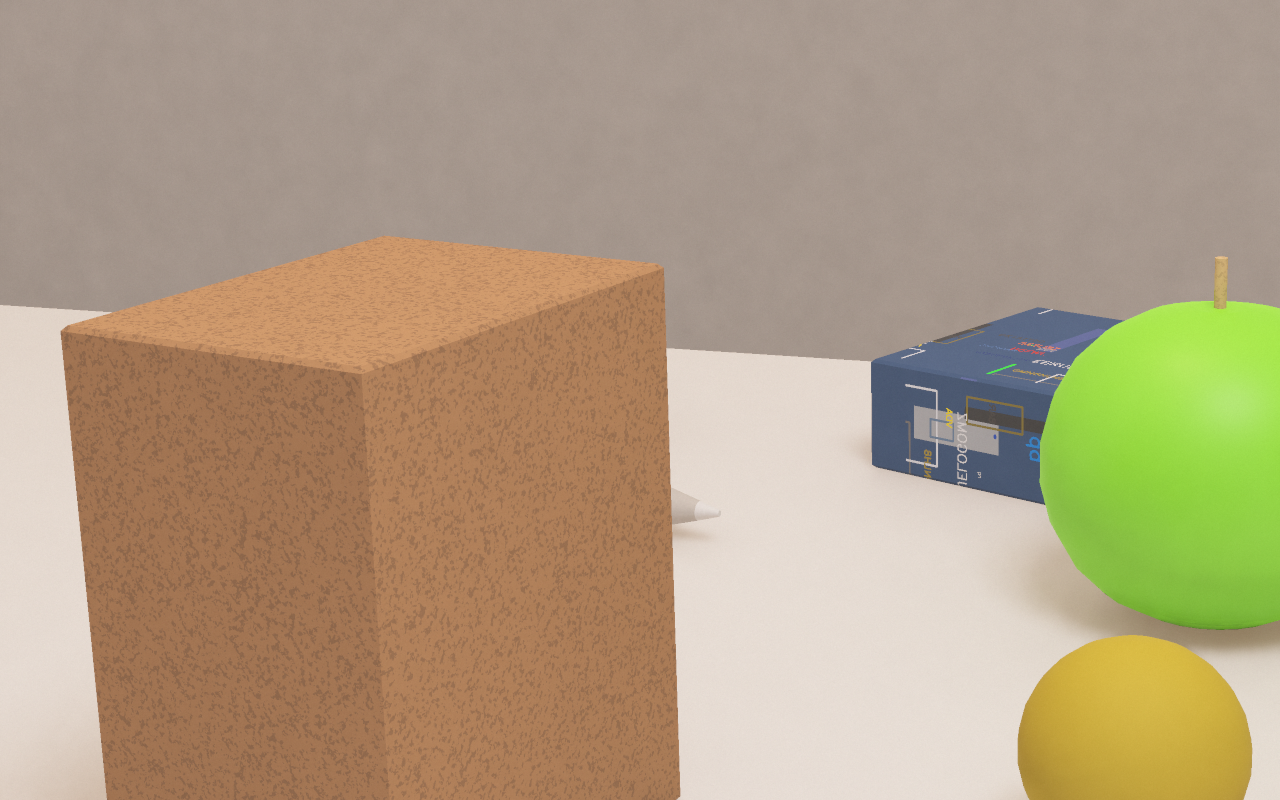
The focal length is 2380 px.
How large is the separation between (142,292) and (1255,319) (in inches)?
155.81

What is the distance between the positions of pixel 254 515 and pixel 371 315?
3.6 centimetres

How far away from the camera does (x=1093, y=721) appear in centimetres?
36.9

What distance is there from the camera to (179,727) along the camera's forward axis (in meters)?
0.366

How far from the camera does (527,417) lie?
363mm

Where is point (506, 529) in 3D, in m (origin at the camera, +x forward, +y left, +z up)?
(0.362, 0.020, -0.020)

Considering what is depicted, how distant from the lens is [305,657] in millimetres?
348

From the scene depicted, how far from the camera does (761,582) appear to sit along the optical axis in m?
0.522

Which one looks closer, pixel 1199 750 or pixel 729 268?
pixel 1199 750

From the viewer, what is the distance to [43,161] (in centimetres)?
431.0

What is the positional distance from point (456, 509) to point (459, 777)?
42 mm

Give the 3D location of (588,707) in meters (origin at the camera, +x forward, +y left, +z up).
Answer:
(0.386, 0.008, -0.050)

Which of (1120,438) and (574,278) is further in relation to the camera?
(1120,438)

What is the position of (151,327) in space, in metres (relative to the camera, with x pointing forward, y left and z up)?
(0.357, 0.073, 0.011)

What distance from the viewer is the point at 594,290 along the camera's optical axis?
1.228 feet

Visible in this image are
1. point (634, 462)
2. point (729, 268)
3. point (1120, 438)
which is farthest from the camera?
point (729, 268)

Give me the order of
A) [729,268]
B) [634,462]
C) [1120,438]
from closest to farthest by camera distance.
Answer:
1. [634,462]
2. [1120,438]
3. [729,268]

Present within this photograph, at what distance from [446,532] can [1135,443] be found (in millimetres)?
166

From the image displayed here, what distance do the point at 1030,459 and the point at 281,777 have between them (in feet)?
0.855

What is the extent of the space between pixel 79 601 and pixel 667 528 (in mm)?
180

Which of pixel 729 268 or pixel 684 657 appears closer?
pixel 684 657

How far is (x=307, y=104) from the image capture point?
4.046 meters

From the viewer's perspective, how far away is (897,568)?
528 mm
